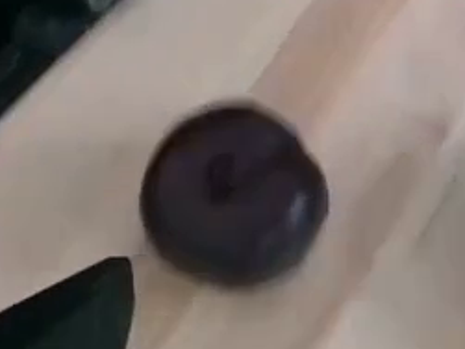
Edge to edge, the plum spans 2.0 in.
